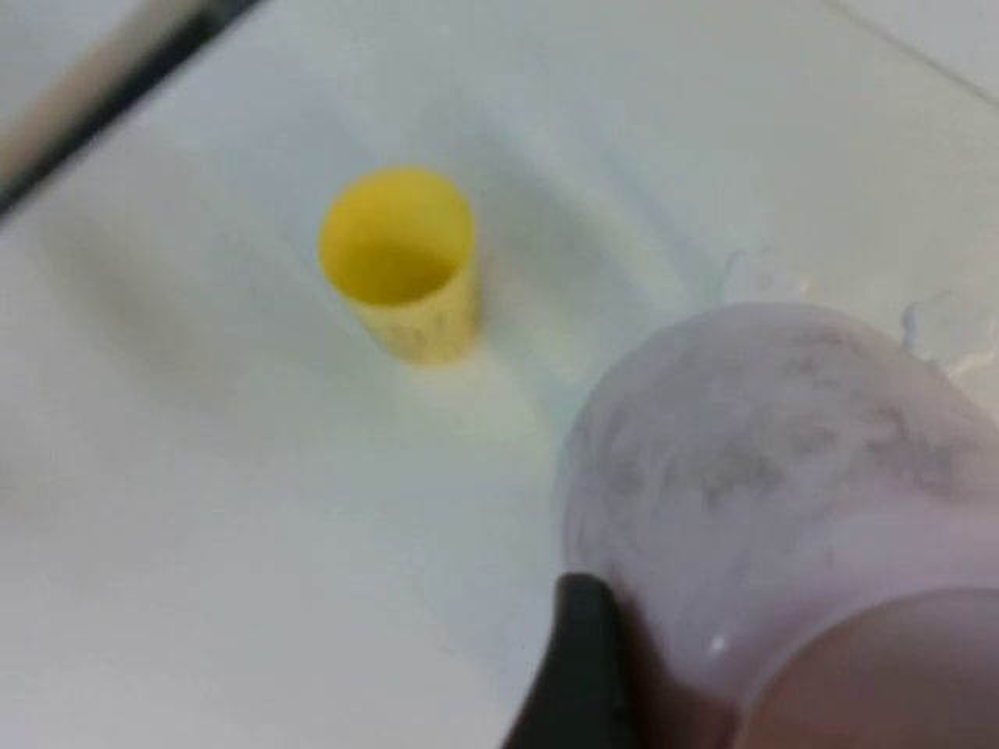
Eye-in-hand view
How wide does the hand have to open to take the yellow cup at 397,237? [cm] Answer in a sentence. The breadth of the yellow cup at 397,237 is about 7.4 centimetres.
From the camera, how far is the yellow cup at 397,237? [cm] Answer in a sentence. The yellow cup at 397,237 lies at roughly 49.2 centimetres from the camera.
